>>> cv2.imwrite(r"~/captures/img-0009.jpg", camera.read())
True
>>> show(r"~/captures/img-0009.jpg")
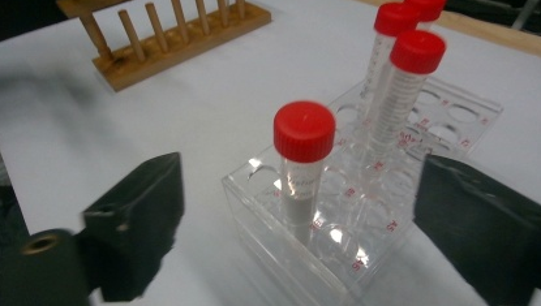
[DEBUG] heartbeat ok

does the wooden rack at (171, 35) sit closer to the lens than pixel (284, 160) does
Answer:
no
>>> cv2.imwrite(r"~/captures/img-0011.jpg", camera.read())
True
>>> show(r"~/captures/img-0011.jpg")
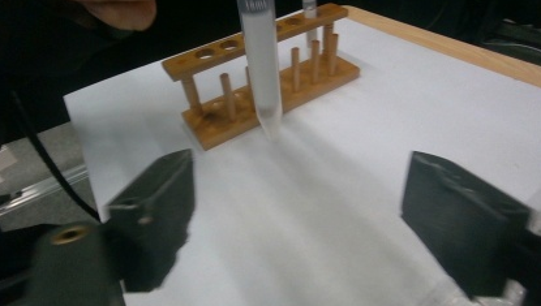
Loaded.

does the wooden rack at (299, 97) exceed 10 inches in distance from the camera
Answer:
yes
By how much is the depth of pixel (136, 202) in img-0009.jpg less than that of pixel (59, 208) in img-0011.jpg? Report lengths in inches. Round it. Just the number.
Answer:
41
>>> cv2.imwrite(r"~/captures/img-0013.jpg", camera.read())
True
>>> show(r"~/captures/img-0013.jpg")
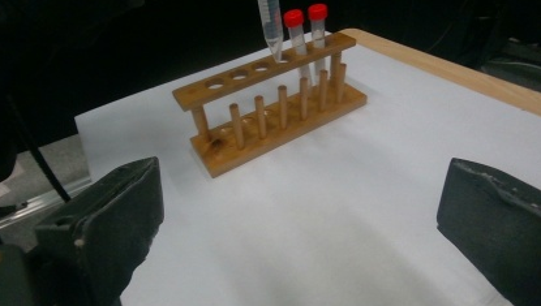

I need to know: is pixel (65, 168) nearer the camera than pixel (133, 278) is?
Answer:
no
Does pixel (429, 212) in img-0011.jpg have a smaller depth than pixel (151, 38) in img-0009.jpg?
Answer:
yes
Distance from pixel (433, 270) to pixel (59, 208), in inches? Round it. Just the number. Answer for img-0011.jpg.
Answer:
52
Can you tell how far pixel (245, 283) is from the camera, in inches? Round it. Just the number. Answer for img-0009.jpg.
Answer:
7
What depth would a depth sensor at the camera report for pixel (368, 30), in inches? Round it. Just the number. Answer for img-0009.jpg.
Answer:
15
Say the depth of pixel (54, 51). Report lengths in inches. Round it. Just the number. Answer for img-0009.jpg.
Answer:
16
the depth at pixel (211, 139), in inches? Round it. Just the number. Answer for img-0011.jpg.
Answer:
12
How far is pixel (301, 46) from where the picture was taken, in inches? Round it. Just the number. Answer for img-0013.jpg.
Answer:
13
